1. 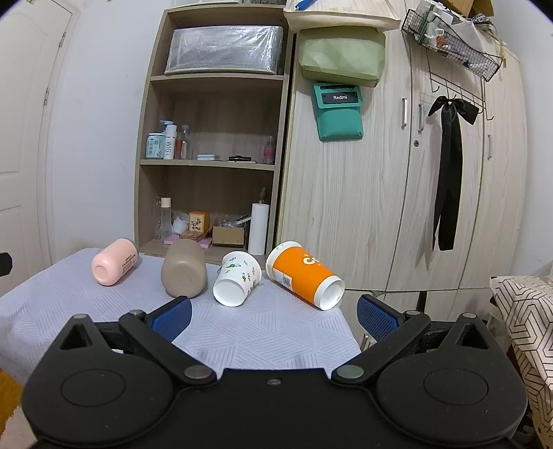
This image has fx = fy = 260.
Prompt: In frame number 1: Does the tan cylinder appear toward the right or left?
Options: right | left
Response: left

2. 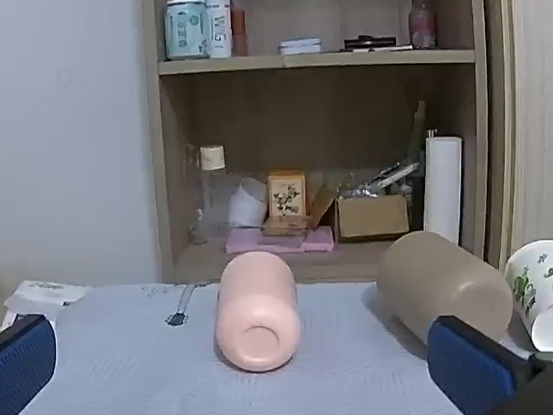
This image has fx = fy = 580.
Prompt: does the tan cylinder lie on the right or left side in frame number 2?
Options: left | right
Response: right

